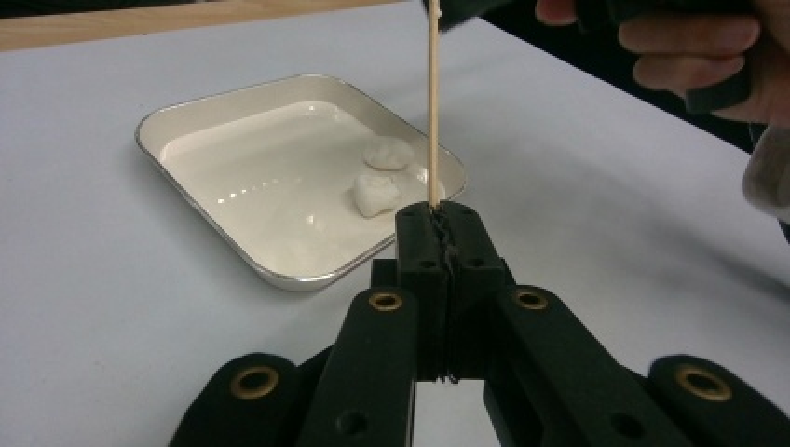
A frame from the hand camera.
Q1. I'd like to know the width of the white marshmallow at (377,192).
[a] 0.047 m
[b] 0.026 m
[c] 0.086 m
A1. b

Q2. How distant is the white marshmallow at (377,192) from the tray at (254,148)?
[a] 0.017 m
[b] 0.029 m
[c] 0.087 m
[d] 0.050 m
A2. c

